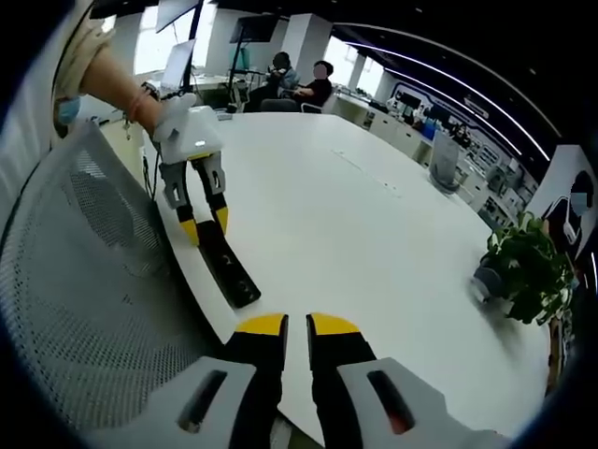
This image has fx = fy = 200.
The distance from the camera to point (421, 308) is 0.284 metres.
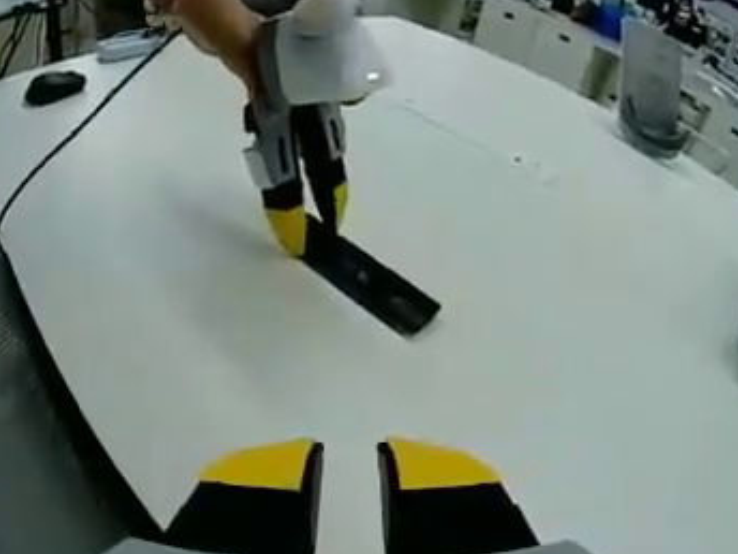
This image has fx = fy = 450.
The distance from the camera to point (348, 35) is 0.249 metres.
